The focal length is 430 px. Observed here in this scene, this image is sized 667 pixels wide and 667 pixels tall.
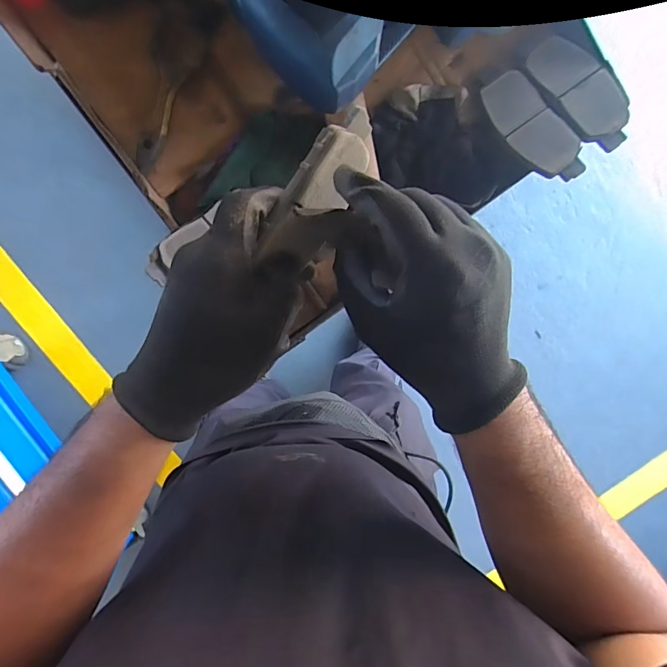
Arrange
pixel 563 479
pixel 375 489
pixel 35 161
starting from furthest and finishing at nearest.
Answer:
pixel 35 161 > pixel 375 489 > pixel 563 479

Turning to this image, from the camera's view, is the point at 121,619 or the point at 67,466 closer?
the point at 121,619

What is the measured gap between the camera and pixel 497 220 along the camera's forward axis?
4.172 feet

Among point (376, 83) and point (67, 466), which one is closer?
point (67, 466)

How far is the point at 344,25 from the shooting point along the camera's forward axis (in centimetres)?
33.7

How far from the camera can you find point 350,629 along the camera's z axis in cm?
20.6

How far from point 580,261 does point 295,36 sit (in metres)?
1.26

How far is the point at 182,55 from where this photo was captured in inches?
17.13

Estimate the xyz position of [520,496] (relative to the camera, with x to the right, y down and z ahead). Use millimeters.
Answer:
(114, 100, 265)

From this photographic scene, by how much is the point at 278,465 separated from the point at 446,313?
0.704 feet

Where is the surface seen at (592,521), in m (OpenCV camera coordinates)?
(0.165, 0.120, 0.277)

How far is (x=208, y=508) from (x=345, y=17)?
1.259ft

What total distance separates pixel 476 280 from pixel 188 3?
1.408ft

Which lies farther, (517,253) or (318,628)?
(517,253)

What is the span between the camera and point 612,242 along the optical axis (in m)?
1.31

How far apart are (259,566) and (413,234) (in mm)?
203

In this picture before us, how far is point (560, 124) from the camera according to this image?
43.5 cm

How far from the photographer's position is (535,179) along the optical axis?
1.24 meters

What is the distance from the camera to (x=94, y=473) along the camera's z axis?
0.24m

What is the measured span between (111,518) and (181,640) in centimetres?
8.5

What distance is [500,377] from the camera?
252mm

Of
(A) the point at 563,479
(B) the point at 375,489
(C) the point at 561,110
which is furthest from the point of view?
(C) the point at 561,110

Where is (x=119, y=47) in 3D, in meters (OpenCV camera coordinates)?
(-0.219, -0.292, 0.445)
